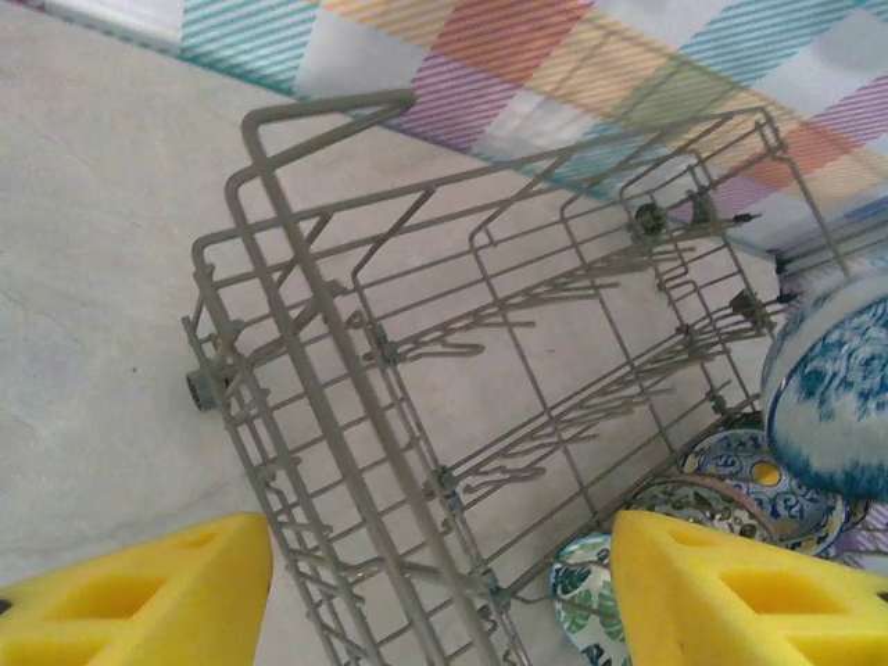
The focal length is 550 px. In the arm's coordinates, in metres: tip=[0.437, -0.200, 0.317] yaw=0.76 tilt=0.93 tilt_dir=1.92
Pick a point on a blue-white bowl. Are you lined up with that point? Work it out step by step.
Blue-white bowl: pixel (824, 375)
Spot straight below the gripper: (211, 546)
Offset right in the picture ≈ 0.192 m
Offset up in the picture ≈ 0.062 m
Picture right, in the arm's axes = (cos(yaw), sin(yaw)) = (cos(0.76), sin(0.76)) = (0.725, 0.689)
Picture up, in the arm's axes = (-sin(yaw), cos(yaw)) = (-0.689, 0.725)
Move = offset right × picture right + offset up × picture up = 0.192 × (0.725, 0.689) + 0.062 × (-0.689, 0.725) = (0.096, 0.177) m
New position = tip + move = (0.437, -0.200) + (0.096, 0.177) = (0.533, -0.023) m
Length of the move = √(0.096² + 0.177²) = 0.201 m
Lined up (within 0.02 m)? 0.201 ≥ 0.02, so no
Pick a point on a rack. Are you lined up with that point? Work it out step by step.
Rack: pixel (375, 329)
Spot straight below the gripper: (211, 546)
Offset right in the picture ≈ 0.087 m
Offset up in the picture ≈ 0.145 m
Picture right, in the arm's axes = (cos(yaw), sin(yaw)) = (cos(0.76), sin(0.76)) = (0.725, 0.689)
Picture up, in the arm's axes = (-sin(yaw), cos(yaw)) = (-0.689, 0.725)
Move = offset right × picture right + offset up × picture up = 0.087 × (0.725, 0.689) + 0.145 × (-0.689, 0.725) = (-0.037, 0.165) m
New position = tip + move = (0.437, -0.200) + (-0.037, 0.165) = (0.400, -0.035) m
Length of the move = √((-0.037)² + 0.165²) = 0.169 m
Lined up (within 0.02 m)? 0.169 ≥ 0.02, so no
